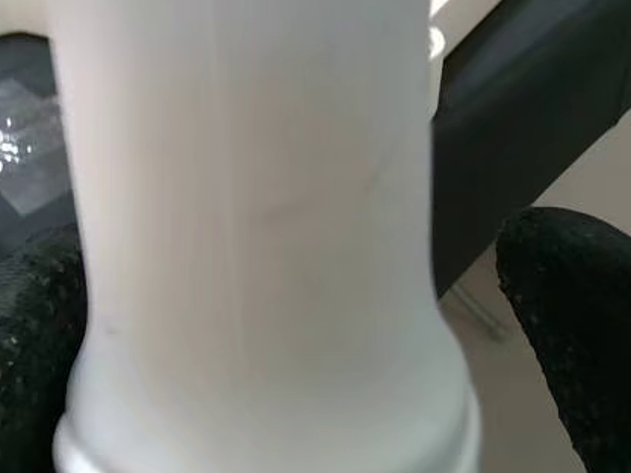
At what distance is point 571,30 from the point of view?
0.322 m

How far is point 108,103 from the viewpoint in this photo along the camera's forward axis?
0.065 metres

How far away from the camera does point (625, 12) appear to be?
0.357 meters

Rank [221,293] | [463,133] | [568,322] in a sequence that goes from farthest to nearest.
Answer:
1. [463,133]
2. [568,322]
3. [221,293]

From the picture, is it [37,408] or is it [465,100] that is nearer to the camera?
[37,408]

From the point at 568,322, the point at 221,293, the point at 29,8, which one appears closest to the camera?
the point at 221,293

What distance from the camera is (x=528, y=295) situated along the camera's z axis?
0.310 feet

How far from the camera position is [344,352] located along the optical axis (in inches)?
2.46

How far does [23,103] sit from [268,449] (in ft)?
1.112

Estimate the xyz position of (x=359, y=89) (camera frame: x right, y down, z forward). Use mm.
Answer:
(5, -16, 67)

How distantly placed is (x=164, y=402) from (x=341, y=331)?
0.019 metres

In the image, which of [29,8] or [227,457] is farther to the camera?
[29,8]

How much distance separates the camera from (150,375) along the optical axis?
64mm

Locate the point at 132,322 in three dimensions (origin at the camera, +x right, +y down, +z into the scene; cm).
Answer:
(-2.0, 0.9, 6.6)

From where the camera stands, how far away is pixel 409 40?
0.071 metres

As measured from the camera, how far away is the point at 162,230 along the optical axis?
2.43 inches

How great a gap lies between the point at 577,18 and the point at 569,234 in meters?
0.283

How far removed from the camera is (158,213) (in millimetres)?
62

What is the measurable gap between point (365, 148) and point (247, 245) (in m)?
0.016

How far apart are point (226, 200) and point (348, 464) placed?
0.028 metres

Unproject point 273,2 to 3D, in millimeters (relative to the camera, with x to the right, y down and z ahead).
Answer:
(-4, -25, 63)

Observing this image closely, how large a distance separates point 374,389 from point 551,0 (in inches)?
13.21

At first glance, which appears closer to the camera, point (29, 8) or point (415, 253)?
point (415, 253)
